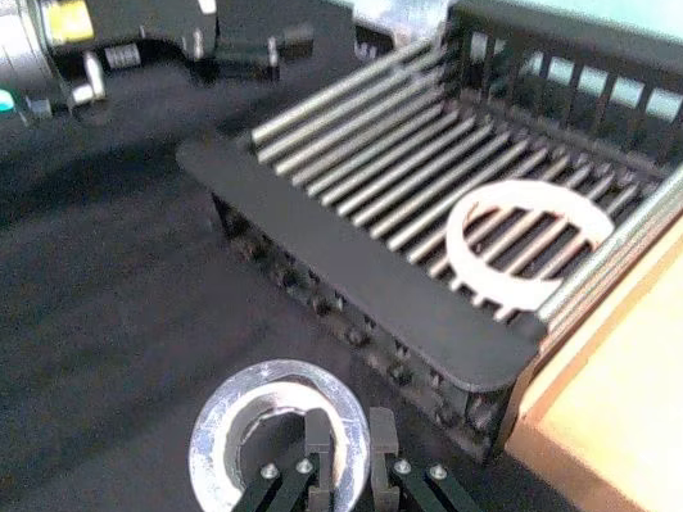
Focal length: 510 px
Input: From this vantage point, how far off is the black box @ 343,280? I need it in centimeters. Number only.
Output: 20
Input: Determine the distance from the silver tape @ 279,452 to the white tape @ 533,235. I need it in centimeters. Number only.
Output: 20
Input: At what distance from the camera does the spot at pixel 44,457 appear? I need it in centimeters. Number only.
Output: 26
